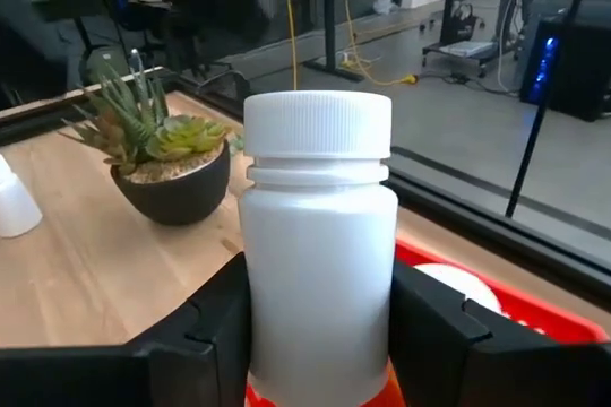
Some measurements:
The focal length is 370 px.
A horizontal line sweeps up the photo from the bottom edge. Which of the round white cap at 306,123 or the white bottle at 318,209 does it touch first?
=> the white bottle
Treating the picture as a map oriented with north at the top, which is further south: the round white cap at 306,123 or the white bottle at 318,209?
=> the white bottle
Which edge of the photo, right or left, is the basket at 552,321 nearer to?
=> right
